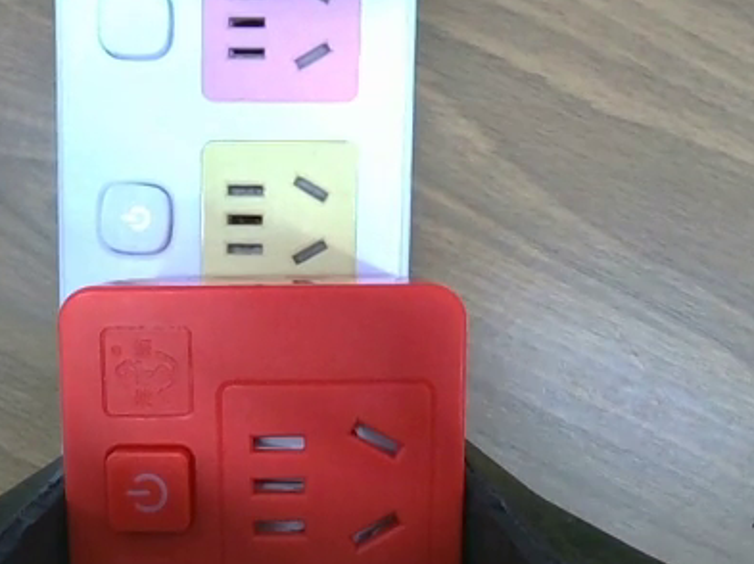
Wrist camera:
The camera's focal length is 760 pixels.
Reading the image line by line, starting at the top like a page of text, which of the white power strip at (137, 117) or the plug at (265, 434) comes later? the plug
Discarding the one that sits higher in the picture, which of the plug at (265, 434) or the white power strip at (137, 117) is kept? the plug
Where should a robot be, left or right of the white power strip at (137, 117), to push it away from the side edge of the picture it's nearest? left
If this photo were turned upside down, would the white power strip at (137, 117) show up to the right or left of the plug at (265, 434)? right
